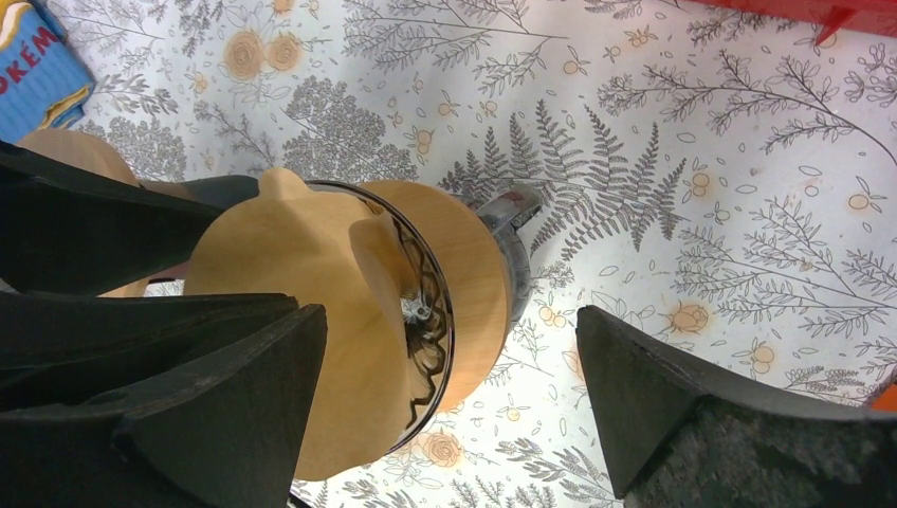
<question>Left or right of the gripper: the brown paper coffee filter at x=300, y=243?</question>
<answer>Left!</answer>
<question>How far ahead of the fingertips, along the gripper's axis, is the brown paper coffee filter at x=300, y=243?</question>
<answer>About 0.022 metres, forward only.</answer>
